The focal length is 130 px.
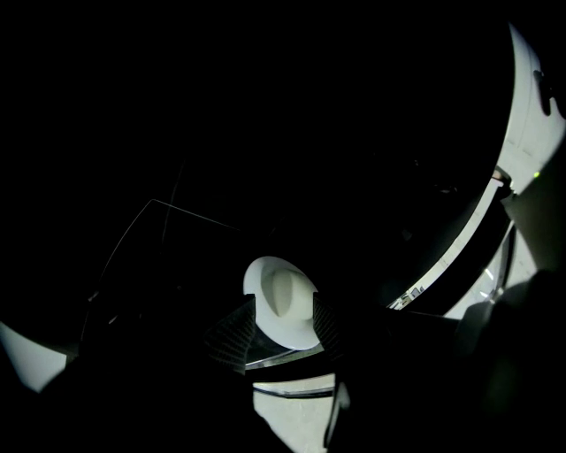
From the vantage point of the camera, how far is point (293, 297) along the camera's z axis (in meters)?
0.157

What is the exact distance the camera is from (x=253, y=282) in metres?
0.163

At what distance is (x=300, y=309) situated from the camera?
156mm

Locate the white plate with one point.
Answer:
[277,287]

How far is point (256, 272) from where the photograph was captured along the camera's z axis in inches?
6.94

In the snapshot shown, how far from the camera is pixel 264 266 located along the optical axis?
0.634 ft

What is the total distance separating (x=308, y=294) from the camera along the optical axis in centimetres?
16.9

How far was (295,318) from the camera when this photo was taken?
0.152 metres
